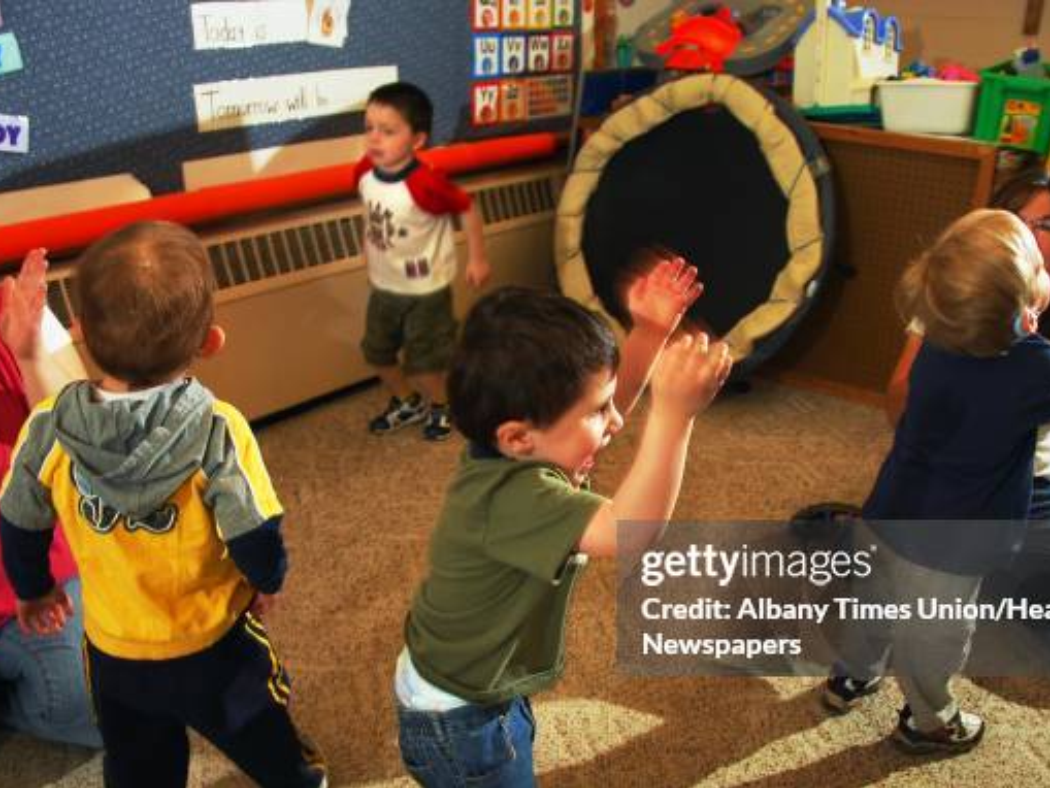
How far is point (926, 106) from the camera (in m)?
2.594
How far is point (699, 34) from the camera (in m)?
2.896
